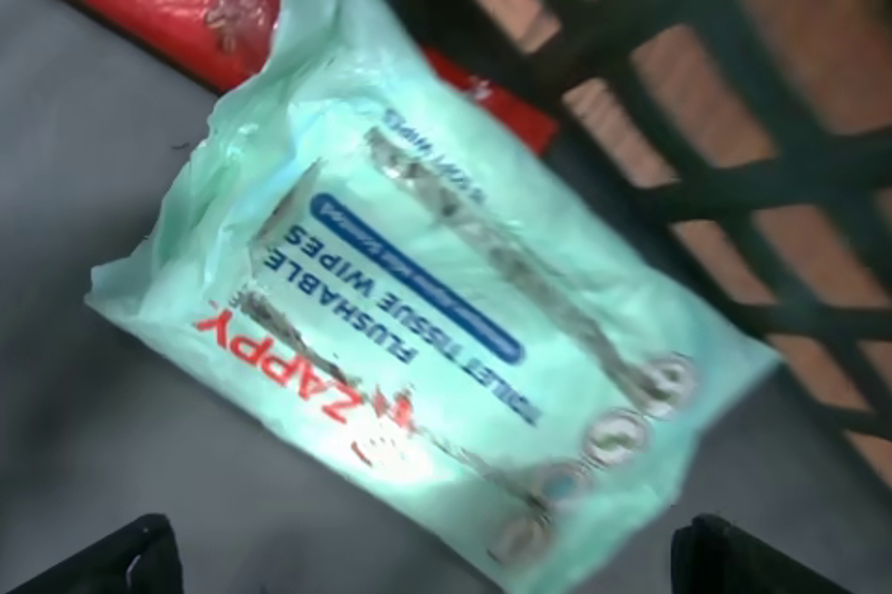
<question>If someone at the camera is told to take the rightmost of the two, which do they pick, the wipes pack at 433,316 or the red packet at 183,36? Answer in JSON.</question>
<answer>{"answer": "the wipes pack"}</answer>
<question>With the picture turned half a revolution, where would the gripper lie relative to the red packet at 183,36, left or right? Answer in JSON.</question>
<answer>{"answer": "left"}</answer>
